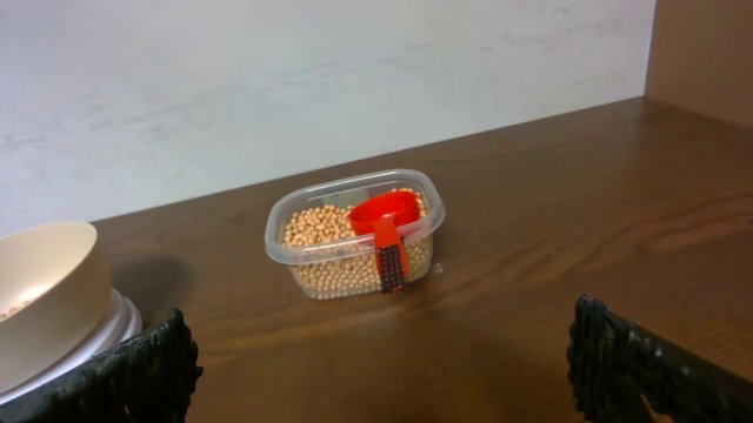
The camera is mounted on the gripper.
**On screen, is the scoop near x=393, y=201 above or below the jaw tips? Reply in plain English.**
In the picture, the scoop near x=393, y=201 is above the jaw tips.

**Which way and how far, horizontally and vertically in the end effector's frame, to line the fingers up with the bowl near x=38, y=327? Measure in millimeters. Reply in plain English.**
The sideways and vertical offset from the gripper's axis to the bowl near x=38, y=327 is 232 millimeters left and 111 millimeters down.

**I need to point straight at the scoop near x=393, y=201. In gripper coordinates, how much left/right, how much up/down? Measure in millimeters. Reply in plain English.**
To line the gripper up with the scoop near x=393, y=201 in its own frame, it should move 18 millimeters right and 73 millimeters down.

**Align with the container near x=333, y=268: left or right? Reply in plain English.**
For the container near x=333, y=268, it's left.

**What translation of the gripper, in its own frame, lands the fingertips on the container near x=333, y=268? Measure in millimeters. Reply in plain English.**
Shift 35 millimeters left, 109 millimeters down and 203 millimeters forward.

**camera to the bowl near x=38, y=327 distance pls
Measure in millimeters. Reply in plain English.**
261 millimeters, roughly.

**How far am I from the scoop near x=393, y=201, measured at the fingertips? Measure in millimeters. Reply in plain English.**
I estimate 273 millimeters.

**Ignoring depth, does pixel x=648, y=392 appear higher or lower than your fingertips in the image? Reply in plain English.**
Pixel x=648, y=392 is lower in the image.

